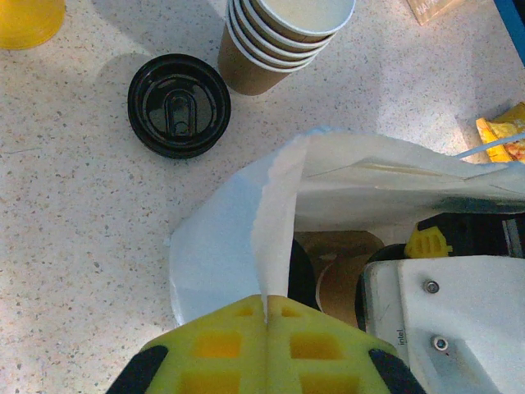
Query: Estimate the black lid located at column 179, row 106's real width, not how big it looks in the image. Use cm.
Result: ~9.0 cm.
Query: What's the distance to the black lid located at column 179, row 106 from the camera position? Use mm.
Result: ~299 mm.
